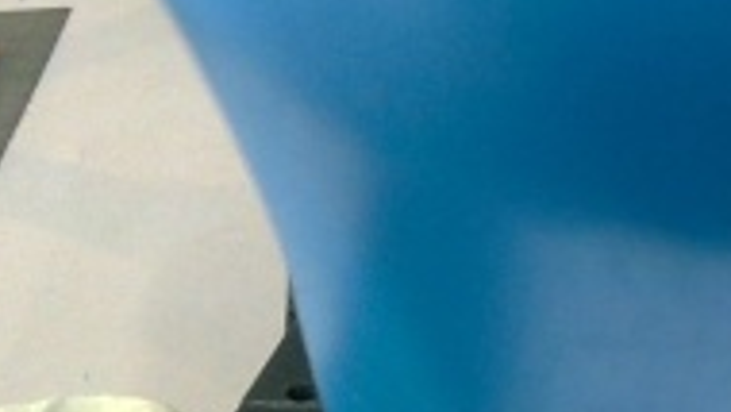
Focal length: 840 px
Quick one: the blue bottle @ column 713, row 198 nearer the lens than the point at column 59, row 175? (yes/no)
yes
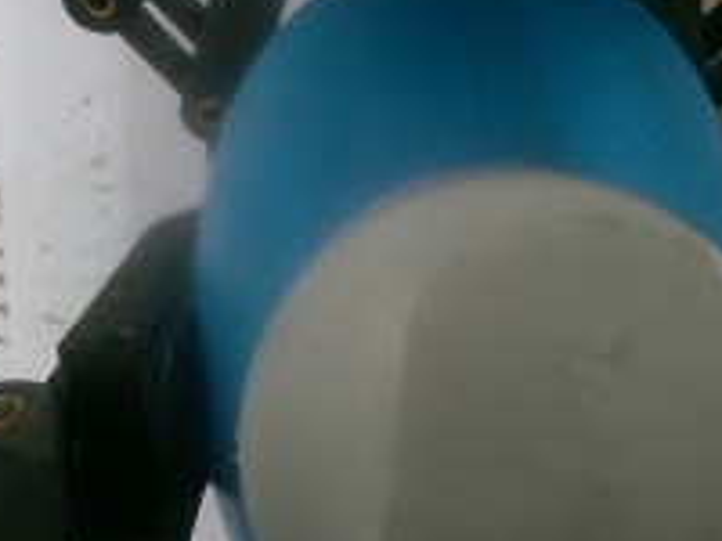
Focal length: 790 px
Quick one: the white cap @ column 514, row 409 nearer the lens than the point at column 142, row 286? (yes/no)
yes
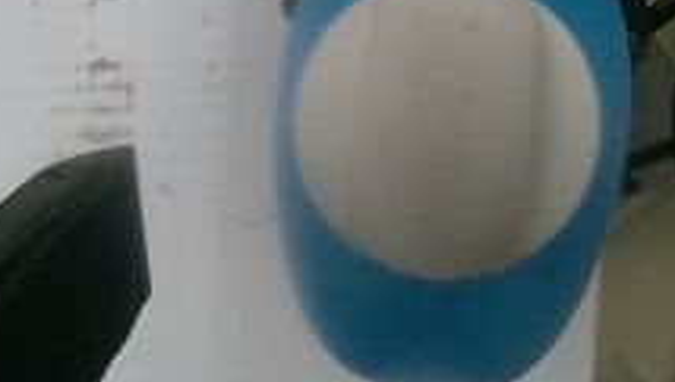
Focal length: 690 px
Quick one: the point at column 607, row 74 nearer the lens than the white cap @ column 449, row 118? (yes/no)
no
